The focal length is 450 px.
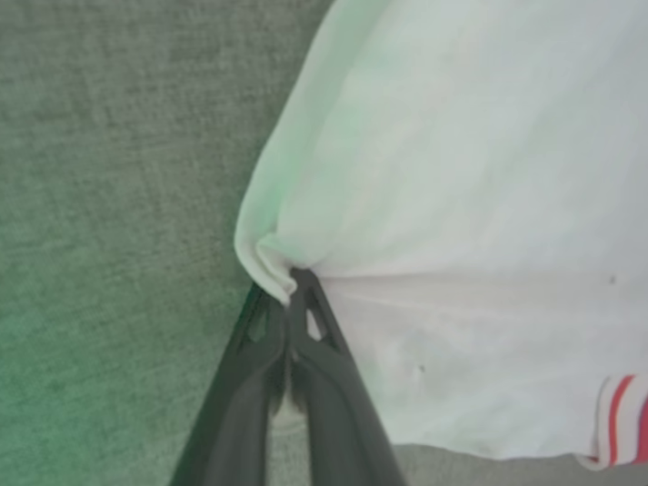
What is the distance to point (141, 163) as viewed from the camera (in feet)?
0.216

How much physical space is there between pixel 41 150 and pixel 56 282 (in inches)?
0.88

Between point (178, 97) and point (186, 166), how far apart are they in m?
0.011

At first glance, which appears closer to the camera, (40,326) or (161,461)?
(40,326)

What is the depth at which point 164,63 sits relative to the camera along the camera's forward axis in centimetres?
6.0

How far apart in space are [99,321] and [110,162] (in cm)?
2.9

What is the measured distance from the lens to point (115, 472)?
0.094 m

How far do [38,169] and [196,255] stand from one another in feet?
0.090

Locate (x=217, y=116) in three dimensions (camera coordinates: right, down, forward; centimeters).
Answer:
(-1.6, -1.9, 6.6)

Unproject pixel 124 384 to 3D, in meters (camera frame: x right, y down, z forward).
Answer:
(-0.037, 0.027, 0.084)

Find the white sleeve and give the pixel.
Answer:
[532,166]

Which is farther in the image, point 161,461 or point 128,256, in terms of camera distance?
point 161,461

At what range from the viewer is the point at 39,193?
0.063m

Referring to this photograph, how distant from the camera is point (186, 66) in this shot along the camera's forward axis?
0.202ft

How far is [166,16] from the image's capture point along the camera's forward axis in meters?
0.058

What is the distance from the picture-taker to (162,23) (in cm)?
5.8

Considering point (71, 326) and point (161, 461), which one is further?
point (161, 461)

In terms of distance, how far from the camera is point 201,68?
0.062 m
